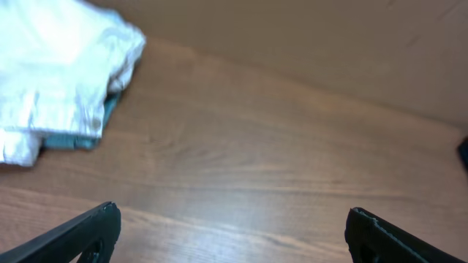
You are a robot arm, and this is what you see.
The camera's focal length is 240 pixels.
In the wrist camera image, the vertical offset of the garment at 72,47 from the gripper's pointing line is 0.03 meters up.
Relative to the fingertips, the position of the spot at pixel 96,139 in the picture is higher.
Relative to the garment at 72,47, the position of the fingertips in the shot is lower.
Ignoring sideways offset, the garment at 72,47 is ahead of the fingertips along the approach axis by 0.29 meters.
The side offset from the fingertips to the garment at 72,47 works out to 0.24 meters left.
